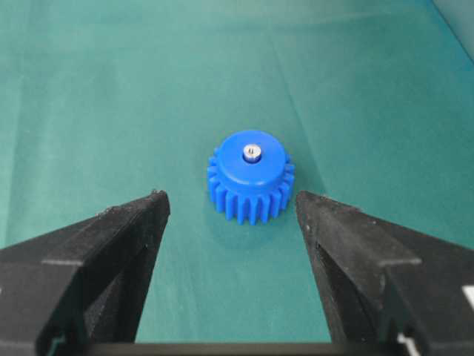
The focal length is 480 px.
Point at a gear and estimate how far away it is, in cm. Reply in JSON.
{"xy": [251, 177], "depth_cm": 33.0}
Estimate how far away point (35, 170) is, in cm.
38.3
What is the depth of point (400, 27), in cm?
48.7
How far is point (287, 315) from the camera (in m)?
0.321
